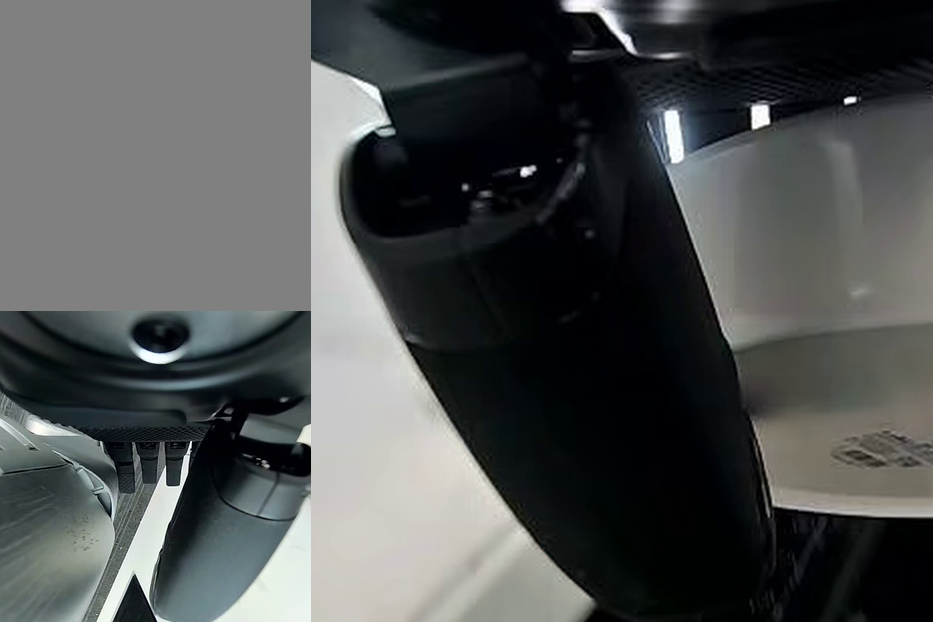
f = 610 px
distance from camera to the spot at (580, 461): 74 millimetres.
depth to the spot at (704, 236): 98 millimetres.
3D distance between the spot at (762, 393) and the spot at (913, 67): 64 millimetres.
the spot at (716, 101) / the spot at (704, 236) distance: 24 millimetres.
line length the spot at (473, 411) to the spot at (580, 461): 14 millimetres.
